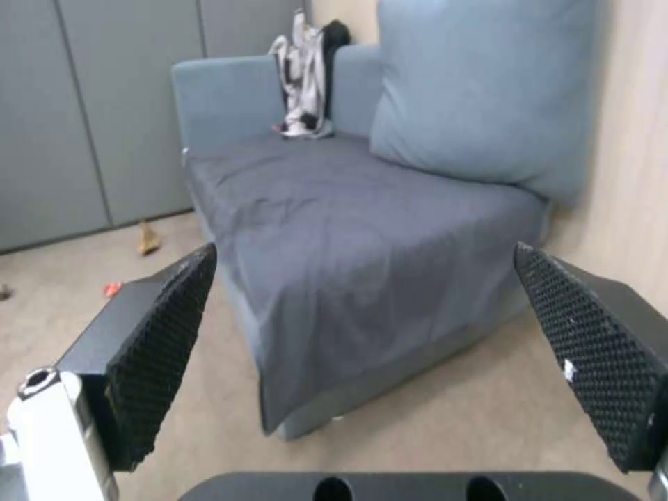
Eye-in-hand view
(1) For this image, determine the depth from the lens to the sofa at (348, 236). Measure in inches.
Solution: 25.6
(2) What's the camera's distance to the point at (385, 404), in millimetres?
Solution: 761
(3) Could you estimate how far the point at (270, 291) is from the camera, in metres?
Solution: 0.535
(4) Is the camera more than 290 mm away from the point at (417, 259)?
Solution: yes
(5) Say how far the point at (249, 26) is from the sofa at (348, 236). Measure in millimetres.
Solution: 1462
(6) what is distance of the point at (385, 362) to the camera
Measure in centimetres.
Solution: 67.7
